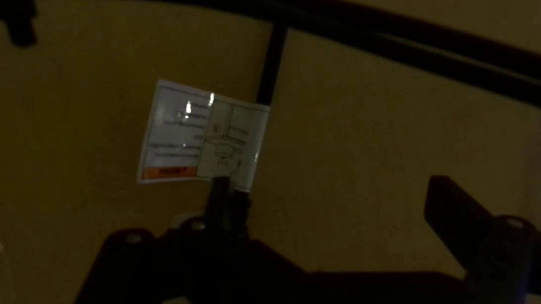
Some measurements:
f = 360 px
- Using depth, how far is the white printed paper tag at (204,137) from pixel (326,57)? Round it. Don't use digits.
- eight centimetres
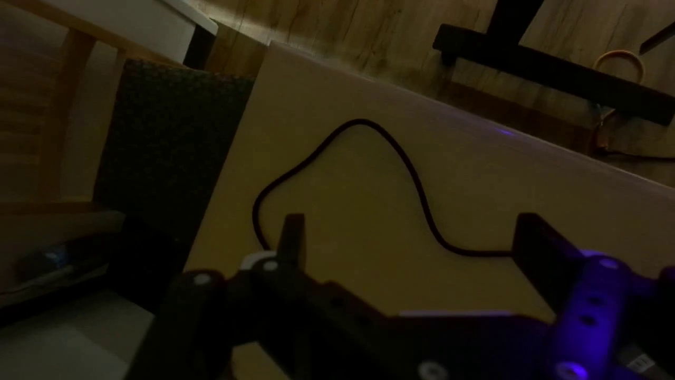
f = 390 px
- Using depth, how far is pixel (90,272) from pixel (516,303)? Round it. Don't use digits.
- one hundred twenty-six centimetres
